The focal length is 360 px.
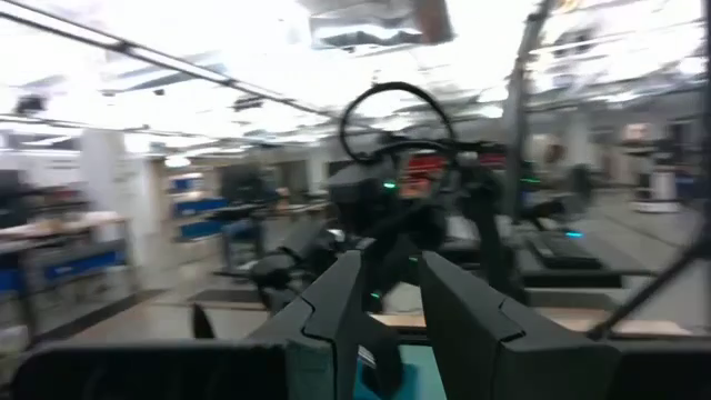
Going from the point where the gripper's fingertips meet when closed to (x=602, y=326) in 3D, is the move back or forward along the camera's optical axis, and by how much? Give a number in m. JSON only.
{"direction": "forward", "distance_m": 0.587}

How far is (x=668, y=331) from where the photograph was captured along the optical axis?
2.354ft

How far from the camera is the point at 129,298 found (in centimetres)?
415.0

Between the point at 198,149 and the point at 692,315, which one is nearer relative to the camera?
the point at 692,315

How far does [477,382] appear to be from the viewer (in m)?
0.068

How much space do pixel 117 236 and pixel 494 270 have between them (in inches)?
186.39

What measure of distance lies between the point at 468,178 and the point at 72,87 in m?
5.031

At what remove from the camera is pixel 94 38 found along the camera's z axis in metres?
2.718

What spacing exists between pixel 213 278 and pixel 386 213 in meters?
4.828

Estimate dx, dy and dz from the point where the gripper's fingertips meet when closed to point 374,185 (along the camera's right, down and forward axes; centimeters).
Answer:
(0.5, -3.6, 22.3)

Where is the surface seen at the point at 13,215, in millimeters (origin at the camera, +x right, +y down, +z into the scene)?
(-2440, 83, 2524)

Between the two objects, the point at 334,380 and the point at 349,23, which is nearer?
the point at 334,380

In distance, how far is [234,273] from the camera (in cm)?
469.0

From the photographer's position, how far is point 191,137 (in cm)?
486.6

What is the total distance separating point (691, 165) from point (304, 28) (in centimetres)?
475.1

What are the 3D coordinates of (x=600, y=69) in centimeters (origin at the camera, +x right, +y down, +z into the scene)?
(291.8, -161.6, 430.0)

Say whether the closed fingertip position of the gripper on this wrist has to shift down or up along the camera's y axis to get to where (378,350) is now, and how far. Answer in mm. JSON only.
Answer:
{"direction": "down", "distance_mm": 87}

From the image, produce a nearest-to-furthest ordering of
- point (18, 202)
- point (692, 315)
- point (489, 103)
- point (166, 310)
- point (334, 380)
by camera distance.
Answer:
point (334, 380), point (692, 315), point (18, 202), point (166, 310), point (489, 103)

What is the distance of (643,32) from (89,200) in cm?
674.4

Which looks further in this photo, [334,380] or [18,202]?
[18,202]

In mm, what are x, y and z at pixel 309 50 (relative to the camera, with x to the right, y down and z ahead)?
(-556, -1723, 4050)

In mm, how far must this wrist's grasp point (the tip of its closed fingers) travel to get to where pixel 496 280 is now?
651

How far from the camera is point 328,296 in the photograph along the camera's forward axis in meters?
0.075

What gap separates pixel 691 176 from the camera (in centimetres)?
424.0

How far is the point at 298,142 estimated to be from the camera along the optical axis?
522.2 centimetres

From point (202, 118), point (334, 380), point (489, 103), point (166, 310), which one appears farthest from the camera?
point (202, 118)

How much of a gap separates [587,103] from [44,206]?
5.685 metres
